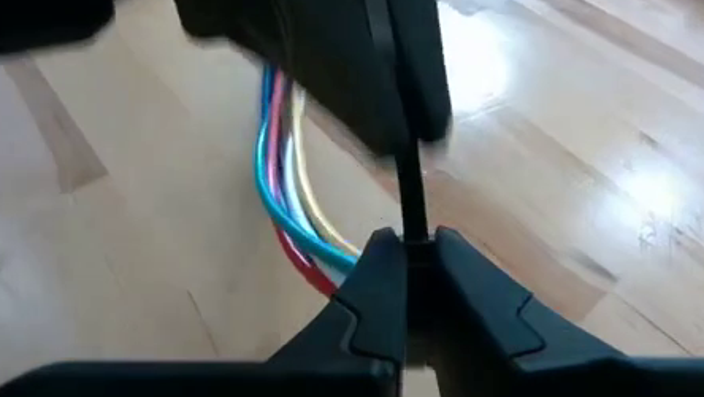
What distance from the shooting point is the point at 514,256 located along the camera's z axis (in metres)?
0.20

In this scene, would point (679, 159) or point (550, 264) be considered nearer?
point (550, 264)

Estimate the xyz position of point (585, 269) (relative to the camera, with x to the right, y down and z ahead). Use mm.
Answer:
(93, 28, 200)

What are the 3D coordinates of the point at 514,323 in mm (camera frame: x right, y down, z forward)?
(21, 16, 66)

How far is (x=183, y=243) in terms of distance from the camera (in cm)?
20.8

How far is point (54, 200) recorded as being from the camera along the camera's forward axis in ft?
0.72

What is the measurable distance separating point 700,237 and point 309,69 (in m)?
0.20

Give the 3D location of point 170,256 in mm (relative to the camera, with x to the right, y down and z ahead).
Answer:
(-70, 22, 205)

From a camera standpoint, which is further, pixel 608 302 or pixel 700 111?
pixel 700 111

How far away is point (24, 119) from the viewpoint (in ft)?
0.81

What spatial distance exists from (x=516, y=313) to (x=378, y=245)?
33 millimetres

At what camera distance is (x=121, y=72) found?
0.27 metres

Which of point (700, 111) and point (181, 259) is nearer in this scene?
point (181, 259)

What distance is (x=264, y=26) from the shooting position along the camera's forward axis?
4.39 inches

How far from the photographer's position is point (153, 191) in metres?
0.22

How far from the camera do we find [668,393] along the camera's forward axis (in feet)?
0.11

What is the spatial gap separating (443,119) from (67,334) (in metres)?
0.17

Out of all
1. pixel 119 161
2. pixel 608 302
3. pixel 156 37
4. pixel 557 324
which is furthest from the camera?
pixel 156 37

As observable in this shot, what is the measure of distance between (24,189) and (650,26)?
0.37 metres

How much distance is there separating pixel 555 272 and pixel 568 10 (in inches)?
8.53

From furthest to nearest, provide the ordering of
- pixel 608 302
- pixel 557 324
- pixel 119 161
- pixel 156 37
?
pixel 156 37, pixel 119 161, pixel 608 302, pixel 557 324

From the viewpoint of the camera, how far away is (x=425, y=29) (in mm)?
81

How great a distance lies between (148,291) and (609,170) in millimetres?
209
